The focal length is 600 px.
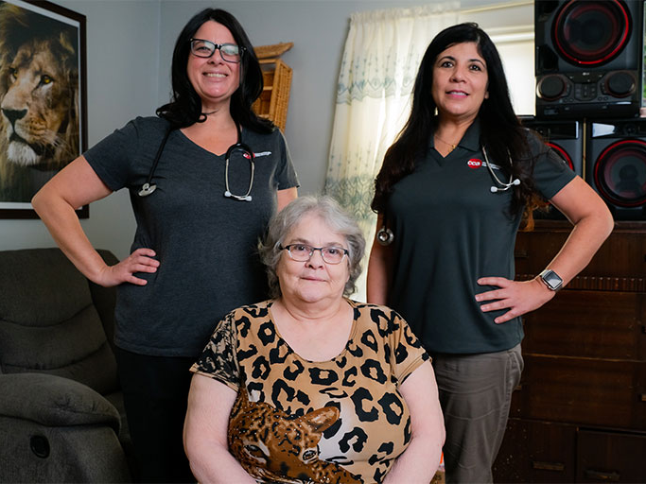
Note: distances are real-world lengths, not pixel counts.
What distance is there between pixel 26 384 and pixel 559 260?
163 centimetres

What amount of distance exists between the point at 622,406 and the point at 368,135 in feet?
5.53

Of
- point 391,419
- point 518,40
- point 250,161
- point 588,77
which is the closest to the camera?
point 391,419

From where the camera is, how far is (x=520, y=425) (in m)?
2.36

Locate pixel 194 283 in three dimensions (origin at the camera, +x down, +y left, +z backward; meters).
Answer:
(0.10, 0.31, -1.44)

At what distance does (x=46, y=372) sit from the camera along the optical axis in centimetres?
228

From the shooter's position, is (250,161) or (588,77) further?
(588,77)

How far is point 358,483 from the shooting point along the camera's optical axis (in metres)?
1.28

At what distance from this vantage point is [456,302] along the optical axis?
57.9 inches

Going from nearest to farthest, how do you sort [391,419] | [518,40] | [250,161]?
[391,419] < [250,161] < [518,40]

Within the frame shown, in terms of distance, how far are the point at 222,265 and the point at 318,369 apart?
13.8 inches

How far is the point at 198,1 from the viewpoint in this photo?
140 inches

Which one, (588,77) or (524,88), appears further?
(524,88)

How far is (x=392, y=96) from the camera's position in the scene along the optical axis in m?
3.08

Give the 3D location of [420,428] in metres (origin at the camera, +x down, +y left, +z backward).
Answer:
(0.41, -0.22, -1.34)

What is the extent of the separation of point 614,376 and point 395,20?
1.95 meters

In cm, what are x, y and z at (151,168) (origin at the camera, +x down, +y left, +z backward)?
(-18, 42, -148)

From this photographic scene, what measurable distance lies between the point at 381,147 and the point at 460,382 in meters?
1.77

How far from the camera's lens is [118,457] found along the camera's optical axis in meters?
1.80

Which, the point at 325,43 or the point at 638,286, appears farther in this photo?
the point at 325,43

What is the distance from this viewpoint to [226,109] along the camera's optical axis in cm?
158

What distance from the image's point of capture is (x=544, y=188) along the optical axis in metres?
1.54

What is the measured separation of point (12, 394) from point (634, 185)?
226 cm
